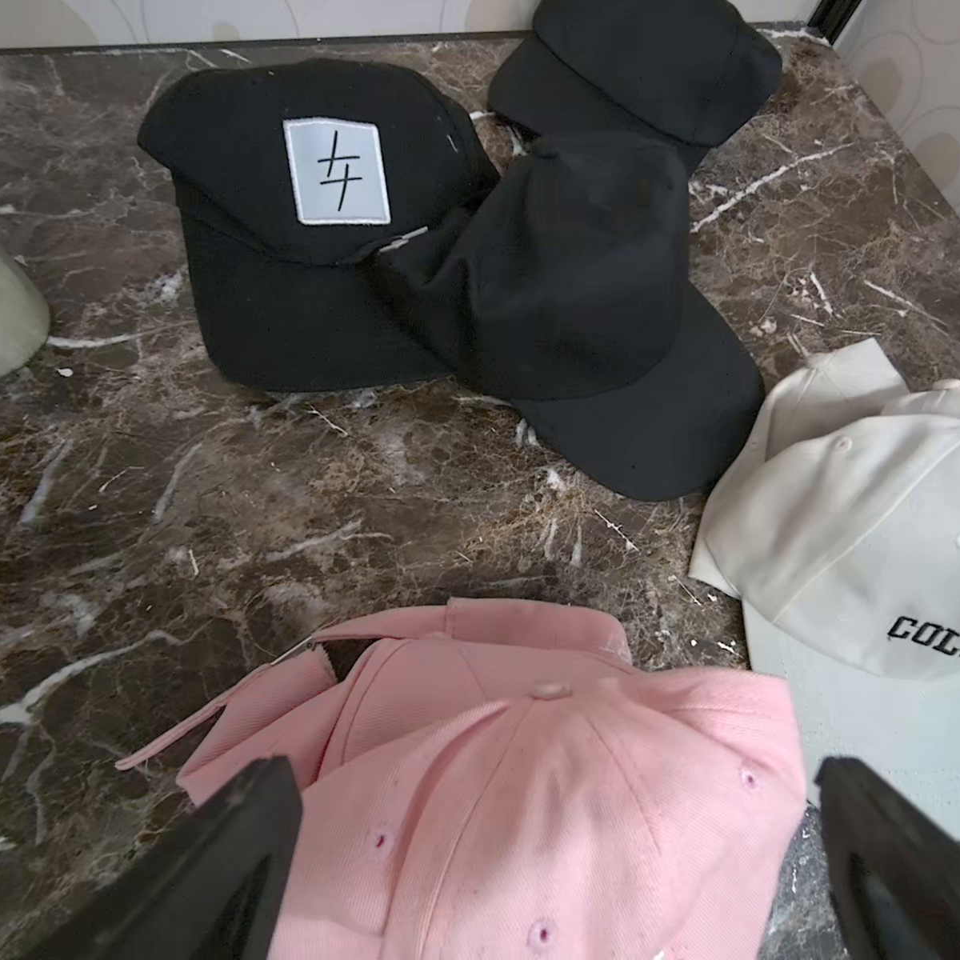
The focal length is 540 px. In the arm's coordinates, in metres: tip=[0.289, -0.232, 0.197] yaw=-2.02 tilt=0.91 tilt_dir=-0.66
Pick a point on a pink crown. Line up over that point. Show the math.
Pink crown: pixel (539, 840)
Where the gripper would land: (490, 760)
Gap right in the picture ≈ 0.012 m
Gap up in the picture ≈ -0.018 m
Picture right, in the arm's axes = (cos(yaw), sin(yaw)) = (cos(-2.02), sin(-2.02)) = (-0.434, -0.901)
Picture up, in the arm's axes = (-sin(yaw), cos(yaw)) = (0.901, -0.434)
Move = gap right × picture right + gap up × picture up = 0.012 × (-0.434, -0.901) + (-0.018) × (0.901, -0.434) = (-0.021, -0.003) m
Target = tip + move = (0.289, -0.232) + (-0.021, -0.003) = (0.268, -0.235) m
Distance to move = √((-0.021)² + (-0.003)²) = 0.021 m
Lined up before moving (within 0.02 m)? 0.021 ≥ 0.02, so no
